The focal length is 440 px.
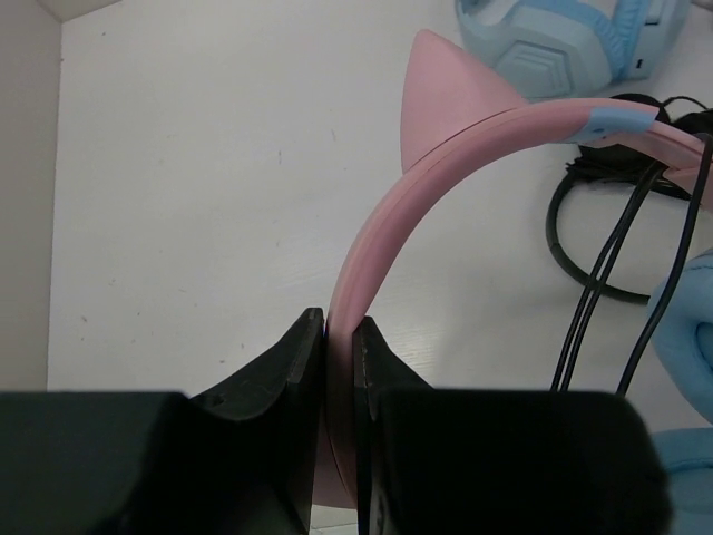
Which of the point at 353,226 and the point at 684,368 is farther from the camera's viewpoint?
the point at 353,226

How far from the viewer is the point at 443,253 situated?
416 millimetres

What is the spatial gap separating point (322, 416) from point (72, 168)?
576 mm

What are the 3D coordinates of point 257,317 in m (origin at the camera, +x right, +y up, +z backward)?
(-0.100, -0.046, -0.442)

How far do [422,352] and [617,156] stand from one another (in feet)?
0.765

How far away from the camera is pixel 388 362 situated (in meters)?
0.099

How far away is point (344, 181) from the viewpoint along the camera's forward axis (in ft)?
1.510

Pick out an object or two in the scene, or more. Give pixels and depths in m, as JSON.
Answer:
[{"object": "pink cat-eared headband", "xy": [446, 156], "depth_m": 0.127}]

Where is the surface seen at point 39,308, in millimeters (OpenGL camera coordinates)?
(-357, -41, -487)

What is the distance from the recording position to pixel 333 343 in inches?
4.89

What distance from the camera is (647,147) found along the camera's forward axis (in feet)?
0.464

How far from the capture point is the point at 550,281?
388mm

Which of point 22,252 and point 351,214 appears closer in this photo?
point 351,214

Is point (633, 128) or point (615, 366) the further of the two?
point (615, 366)

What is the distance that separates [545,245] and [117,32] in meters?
0.618

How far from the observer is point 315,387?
12.2 centimetres

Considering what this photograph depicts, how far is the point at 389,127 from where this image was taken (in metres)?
0.464

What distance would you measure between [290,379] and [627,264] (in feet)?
1.246
